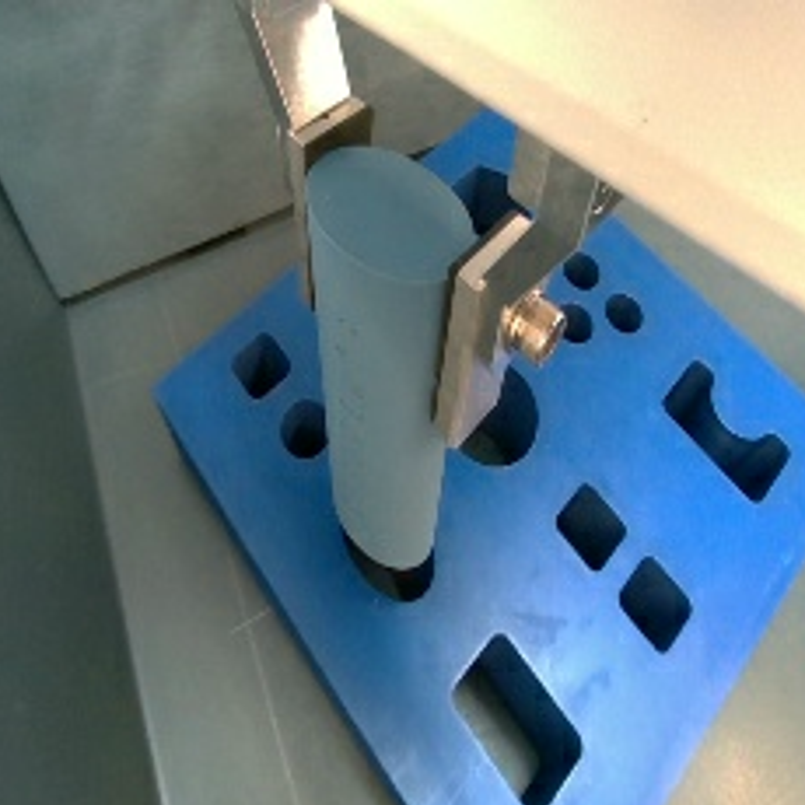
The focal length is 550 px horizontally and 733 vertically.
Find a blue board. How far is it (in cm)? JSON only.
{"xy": [600, 593], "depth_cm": 21.7}
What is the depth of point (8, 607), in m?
0.20
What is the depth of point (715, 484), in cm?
23.5
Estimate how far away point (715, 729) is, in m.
0.25
